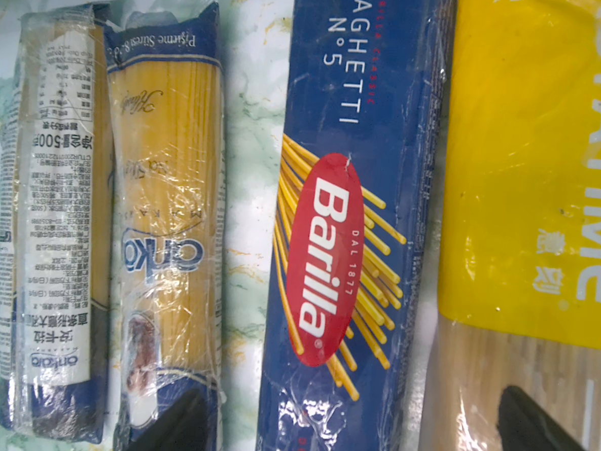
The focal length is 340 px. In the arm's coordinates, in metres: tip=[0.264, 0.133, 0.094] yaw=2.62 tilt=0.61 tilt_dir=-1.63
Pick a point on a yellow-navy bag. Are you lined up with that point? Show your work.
Yellow-navy bag: pixel (170, 210)
Where the gripper would land if lowered straight down: (383, 349)
Error right in the picture ≈ -0.119 m
Error up in the picture ≈ 0.057 m
Picture right, in the arm's axes = (cos(yaw), sin(yaw)) = (cos(2.62), sin(2.62)) = (-0.867, 0.498)
Picture up, in the arm's axes = (-sin(yaw), cos(yaw)) = (-0.498, -0.867)
Move = error right × picture right + error up × picture up = -0.119 × (-0.867, 0.498) + 0.057 × (-0.498, -0.867) = (0.075, -0.109) m
Goal = tip + move = (0.264, 0.133) + (0.075, -0.109) = (0.339, 0.024) m
Distance to move = √(0.075² + (-0.109)²) = 0.132 m
Lined up (within 0.02 m)? 0.132 ≥ 0.02, so no
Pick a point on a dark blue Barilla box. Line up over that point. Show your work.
Dark blue Barilla box: pixel (353, 210)
Where the gripper would land if lowered straight down: (383, 349)
Error right in the picture ≈ -0.011 m
Error up in the picture ≈ 0.054 m
Picture right, in the arm's axes = (cos(yaw), sin(yaw)) = (cos(2.62), sin(2.62)) = (-0.867, 0.498)
Picture up, in the arm's axes = (-sin(yaw), cos(yaw)) = (-0.498, -0.867)
Move = error right × picture right + error up × picture up = -0.011 × (-0.867, 0.498) + 0.054 × (-0.498, -0.867) = (-0.017, -0.052) m
Goal = tip + move = (0.264, 0.133) + (-0.017, -0.052) = (0.247, 0.081) m
Distance to move = √((-0.017)² + (-0.052)²) = 0.055 m
Lined up before the move (within 0.02 m)? 0.055 ≥ 0.02, so no
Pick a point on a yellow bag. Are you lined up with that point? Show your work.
Yellow bag: pixel (554, 152)
Where the gripper would land if lowered straight down: (383, 349)
Error right in the picture ≈ 0.066 m
Error up in the picture ≈ 0.072 m
Picture right, in the arm's axes = (cos(yaw), sin(yaw)) = (cos(2.62), sin(2.62)) = (-0.867, 0.498)
Picture up, in the arm's axes = (-sin(yaw), cos(yaw)) = (-0.498, -0.867)
Move = error right × picture right + error up × picture up = 0.066 × (-0.867, 0.498) + 0.072 × (-0.498, -0.867) = (-0.093, -0.030) m
Goal = tip + move = (0.264, 0.133) + (-0.093, -0.030) = (0.171, 0.103) m
Distance to move = √((-0.093)² + (-0.030)²) = 0.098 m
Lined up (within 0.02 m)? 0.098 ≥ 0.02, so no
